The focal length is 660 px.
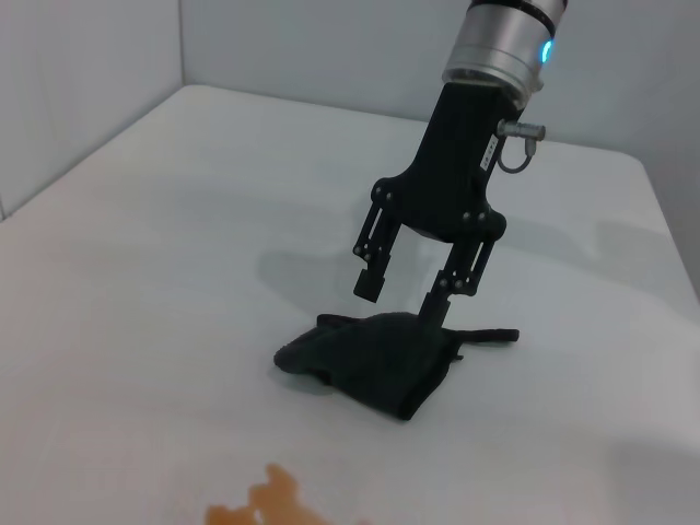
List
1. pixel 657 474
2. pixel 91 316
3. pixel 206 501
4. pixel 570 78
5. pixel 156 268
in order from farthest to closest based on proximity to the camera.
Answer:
pixel 570 78 → pixel 156 268 → pixel 91 316 → pixel 657 474 → pixel 206 501

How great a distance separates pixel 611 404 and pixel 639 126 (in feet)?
1.633

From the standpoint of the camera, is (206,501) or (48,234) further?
(48,234)

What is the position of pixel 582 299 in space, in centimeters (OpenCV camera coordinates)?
(20.7, 2.9, 57.9)

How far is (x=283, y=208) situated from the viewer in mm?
655

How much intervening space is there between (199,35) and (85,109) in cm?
24.4

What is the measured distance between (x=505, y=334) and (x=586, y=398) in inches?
2.95

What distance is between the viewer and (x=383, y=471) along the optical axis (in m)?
0.401

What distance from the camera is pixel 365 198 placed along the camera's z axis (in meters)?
0.691

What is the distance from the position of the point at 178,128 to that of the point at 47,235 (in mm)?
261

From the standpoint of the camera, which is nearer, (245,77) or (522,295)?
(522,295)

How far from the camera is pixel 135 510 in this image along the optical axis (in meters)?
0.362

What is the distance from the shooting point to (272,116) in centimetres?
84.9

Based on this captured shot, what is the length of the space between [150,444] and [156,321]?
0.383 feet

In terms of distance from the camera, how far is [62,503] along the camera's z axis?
0.361 m

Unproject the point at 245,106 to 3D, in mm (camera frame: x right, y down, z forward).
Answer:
(-126, -206, 865)

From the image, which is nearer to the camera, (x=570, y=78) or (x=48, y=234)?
(x=48, y=234)

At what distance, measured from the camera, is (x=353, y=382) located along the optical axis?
17.37 inches

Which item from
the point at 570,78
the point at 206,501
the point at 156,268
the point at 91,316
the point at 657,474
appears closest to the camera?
the point at 206,501

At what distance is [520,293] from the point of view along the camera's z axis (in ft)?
1.887

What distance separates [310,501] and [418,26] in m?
0.622

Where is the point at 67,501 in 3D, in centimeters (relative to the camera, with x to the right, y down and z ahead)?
(-14.8, 12.7, 36.2)

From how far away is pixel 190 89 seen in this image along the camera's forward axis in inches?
35.27
